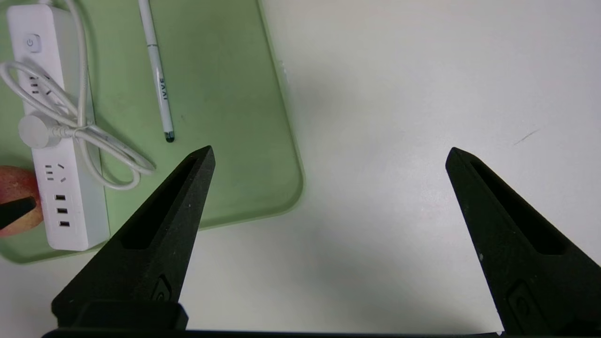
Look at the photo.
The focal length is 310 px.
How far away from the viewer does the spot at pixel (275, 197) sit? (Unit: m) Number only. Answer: 0.306
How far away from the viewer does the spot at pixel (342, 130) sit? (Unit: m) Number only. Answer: 0.286
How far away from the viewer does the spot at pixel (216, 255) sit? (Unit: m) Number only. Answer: 0.329
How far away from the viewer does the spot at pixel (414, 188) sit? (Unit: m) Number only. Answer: 0.286
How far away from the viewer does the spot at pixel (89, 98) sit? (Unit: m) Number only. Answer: 0.310
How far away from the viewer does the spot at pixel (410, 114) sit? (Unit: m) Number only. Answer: 0.275
